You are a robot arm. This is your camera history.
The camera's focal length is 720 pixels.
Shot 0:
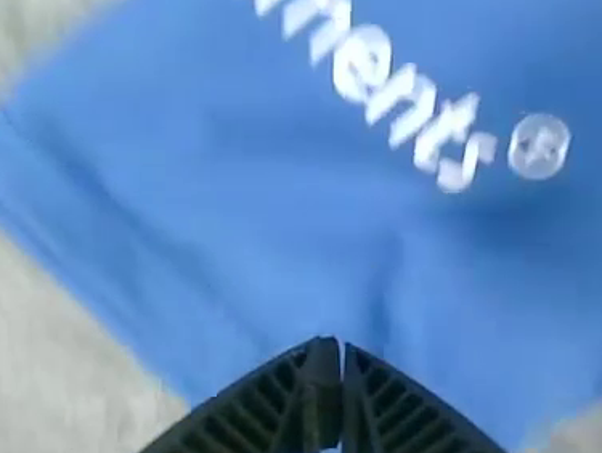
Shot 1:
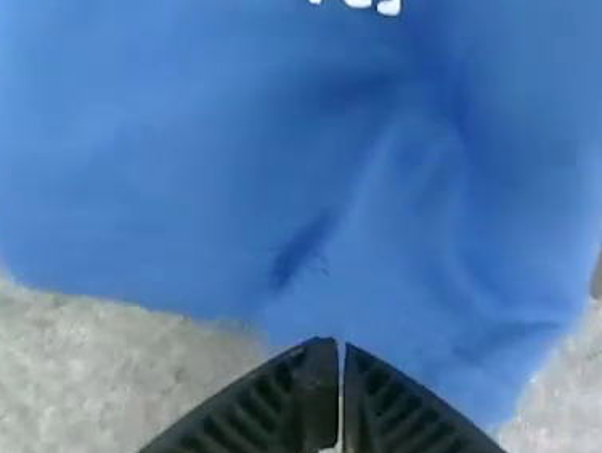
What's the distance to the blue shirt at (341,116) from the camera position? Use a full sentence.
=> The blue shirt at (341,116) sits 169 millimeters from the camera.
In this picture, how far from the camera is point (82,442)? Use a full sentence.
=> The camera is separated from point (82,442) by 252 millimeters.
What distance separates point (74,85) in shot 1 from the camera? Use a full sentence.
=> Point (74,85) in shot 1 has a depth from the camera of 168 millimeters.
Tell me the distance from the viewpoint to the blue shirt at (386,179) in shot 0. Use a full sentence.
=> In camera coordinates, the blue shirt at (386,179) in shot 0 has a depth of 178 millimeters.
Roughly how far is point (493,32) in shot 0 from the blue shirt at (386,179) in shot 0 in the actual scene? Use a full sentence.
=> From point (493,32) in shot 0 to the blue shirt at (386,179) in shot 0 it is 43 millimeters.
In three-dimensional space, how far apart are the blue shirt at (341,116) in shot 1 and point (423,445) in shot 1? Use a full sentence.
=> The distance from the blue shirt at (341,116) in shot 1 to point (423,445) in shot 1 is 88 millimeters.
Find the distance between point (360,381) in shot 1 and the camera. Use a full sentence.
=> Point (360,381) in shot 1 lies at roughly 122 millimeters from the camera.
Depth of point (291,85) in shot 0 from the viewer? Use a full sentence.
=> Point (291,85) in shot 0 has a depth from the camera of 174 millimeters.
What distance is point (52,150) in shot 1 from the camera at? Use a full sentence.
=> The range from the camera to point (52,150) in shot 1 is 173 millimeters.
